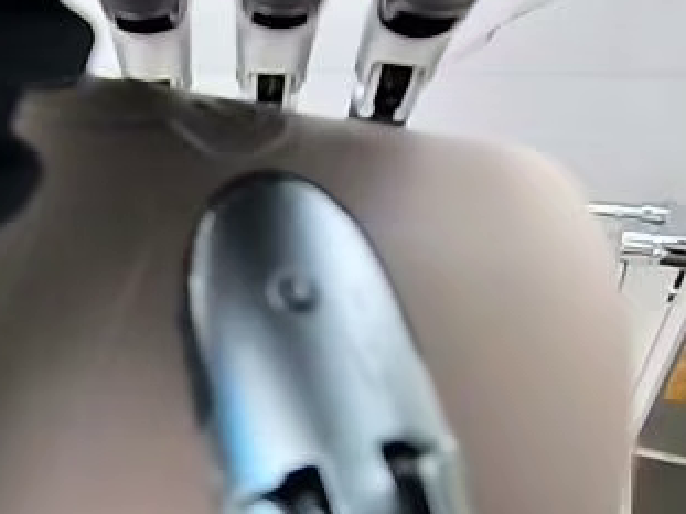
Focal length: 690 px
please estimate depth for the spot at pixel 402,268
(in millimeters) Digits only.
93
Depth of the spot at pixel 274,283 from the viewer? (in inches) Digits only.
2.8
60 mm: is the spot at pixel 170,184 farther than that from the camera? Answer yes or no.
Yes
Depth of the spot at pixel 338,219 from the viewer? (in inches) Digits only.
3.0
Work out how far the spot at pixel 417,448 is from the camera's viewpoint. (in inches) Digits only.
2.6
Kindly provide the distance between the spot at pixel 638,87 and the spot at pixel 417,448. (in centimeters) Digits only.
67.3
